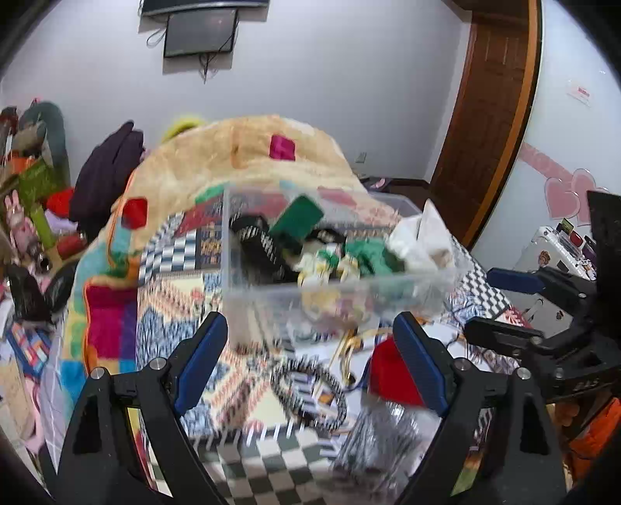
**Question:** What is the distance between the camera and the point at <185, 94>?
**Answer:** I'd say 1.037 meters.

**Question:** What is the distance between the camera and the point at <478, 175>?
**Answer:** I'd say 1.585 meters.

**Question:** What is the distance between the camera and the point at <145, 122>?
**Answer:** I'd say 1.030 meters.

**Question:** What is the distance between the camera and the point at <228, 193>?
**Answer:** I'd say 0.236 meters.

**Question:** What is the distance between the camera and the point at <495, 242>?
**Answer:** I'd say 1.065 meters.

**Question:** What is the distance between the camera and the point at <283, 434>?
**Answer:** I'd say 0.137 meters.

